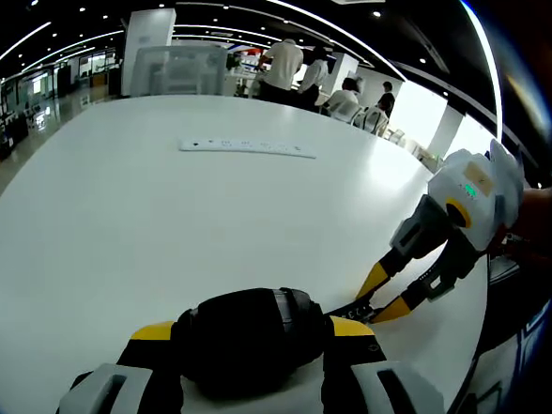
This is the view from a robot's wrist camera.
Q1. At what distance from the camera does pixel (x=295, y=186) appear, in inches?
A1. 11.9

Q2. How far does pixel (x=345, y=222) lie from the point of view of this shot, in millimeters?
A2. 271

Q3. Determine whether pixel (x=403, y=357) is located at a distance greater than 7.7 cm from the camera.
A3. yes

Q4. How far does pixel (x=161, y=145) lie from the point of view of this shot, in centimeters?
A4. 30.6

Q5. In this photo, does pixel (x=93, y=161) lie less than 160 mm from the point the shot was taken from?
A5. no

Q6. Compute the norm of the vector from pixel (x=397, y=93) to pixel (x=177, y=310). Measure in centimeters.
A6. 526.6

